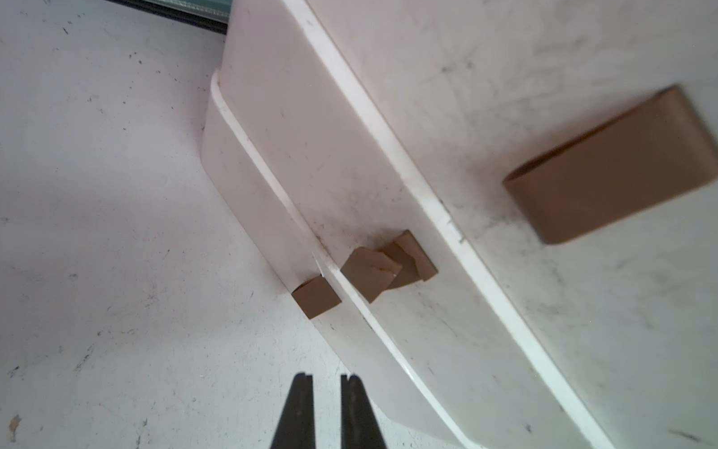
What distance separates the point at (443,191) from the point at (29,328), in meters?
Close to 0.217 m.
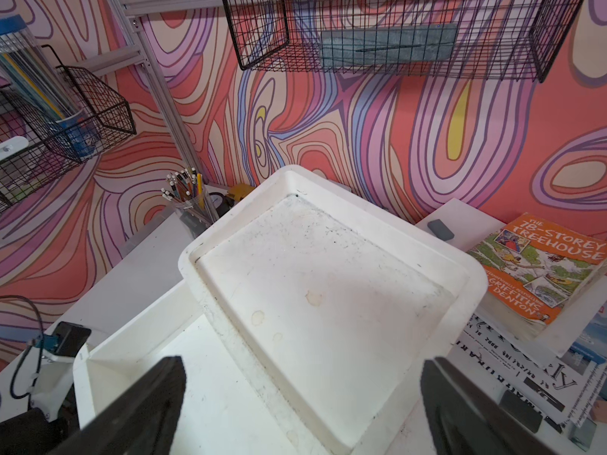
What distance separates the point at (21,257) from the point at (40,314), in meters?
Close to 0.132 m.
